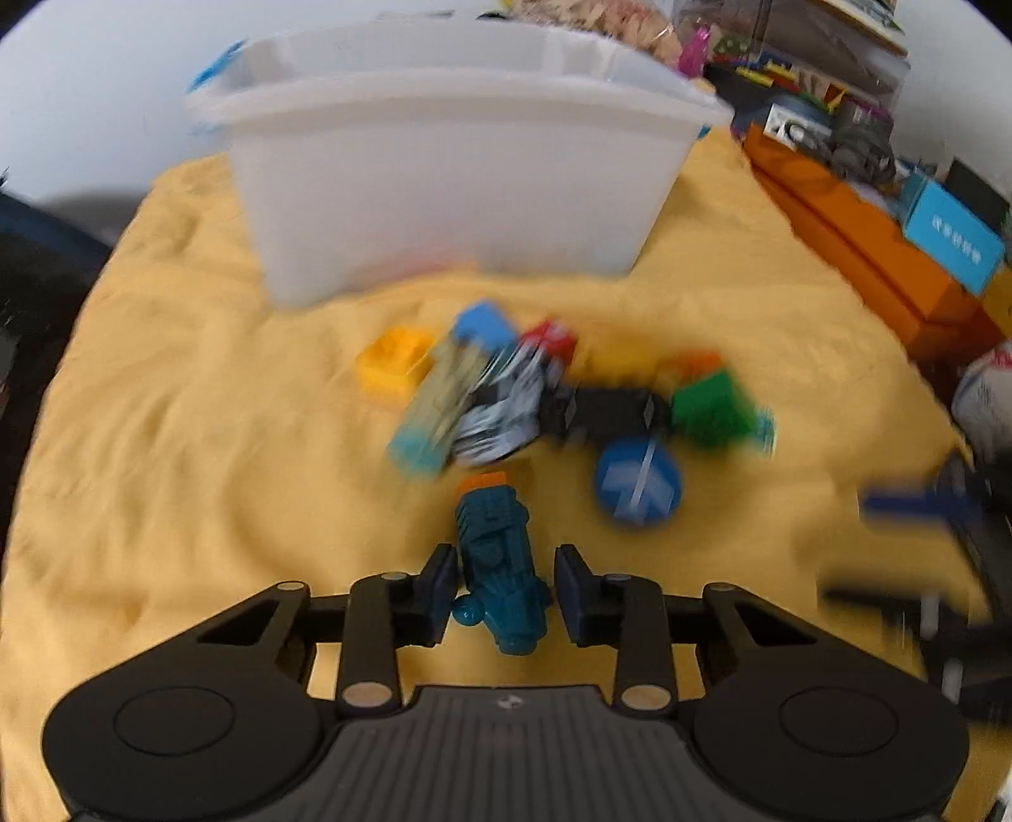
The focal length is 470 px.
- The blue airplane disc at column 638, row 484: how wide in inches? Tell me briefly.
- About 1.4 inches across.
- How far away from the viewer does the blue airplane disc at column 638, row 484 sit in inches? Tell me briefly.
- Around 7.1 inches.
- Any idea how far the white plastic bin at column 455, row 176 is from the blue airplane disc at column 638, row 484 in inches? Answer in a sentence.
- I get 6.4 inches.
